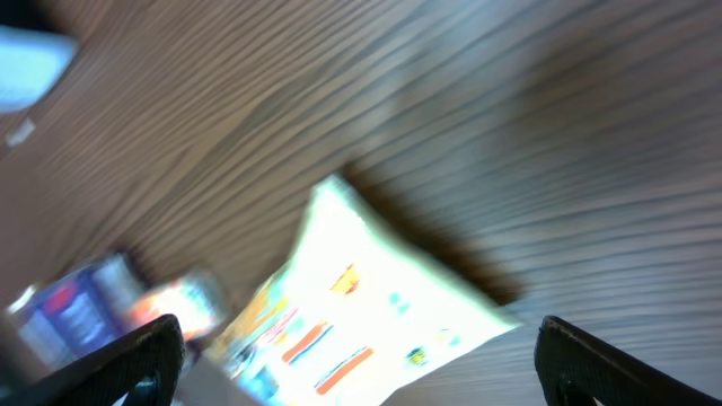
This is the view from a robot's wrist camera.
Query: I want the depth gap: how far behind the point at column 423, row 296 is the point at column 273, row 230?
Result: about 5.8 centimetres
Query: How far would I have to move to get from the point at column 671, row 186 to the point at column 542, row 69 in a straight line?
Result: about 7.8 centimetres
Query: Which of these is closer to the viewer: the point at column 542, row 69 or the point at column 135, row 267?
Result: the point at column 542, row 69
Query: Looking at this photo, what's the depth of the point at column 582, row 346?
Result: about 7.5 centimetres
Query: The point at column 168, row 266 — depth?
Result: about 33.0 centimetres
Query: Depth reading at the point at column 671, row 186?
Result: about 16.2 centimetres
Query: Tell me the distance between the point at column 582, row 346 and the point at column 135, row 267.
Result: about 37.4 centimetres
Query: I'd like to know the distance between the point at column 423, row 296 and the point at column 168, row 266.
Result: about 24.3 centimetres
